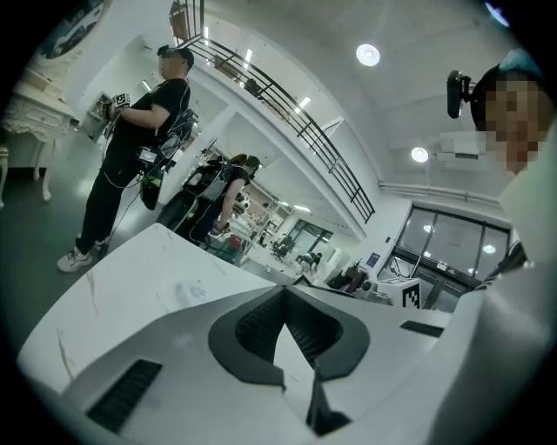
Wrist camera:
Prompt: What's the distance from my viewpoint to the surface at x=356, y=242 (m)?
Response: roughly 4.237m

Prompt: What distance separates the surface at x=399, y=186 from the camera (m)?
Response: roughly 3.599m

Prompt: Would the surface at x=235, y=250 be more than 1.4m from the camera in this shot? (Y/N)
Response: Y

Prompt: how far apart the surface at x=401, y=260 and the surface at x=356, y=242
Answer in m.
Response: roughly 1.595m

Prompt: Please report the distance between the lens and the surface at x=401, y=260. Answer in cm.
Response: roughly 313.2cm

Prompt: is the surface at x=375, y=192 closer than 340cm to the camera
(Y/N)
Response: N

